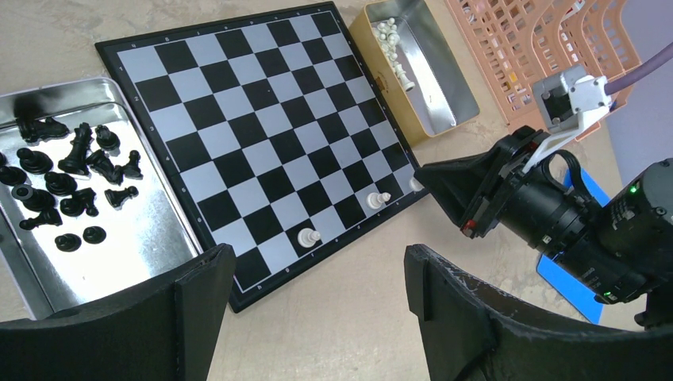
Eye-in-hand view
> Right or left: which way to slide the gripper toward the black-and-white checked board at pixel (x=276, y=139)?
left
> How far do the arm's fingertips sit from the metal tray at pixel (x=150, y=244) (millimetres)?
231mm
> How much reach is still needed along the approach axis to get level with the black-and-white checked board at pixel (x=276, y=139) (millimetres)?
210mm
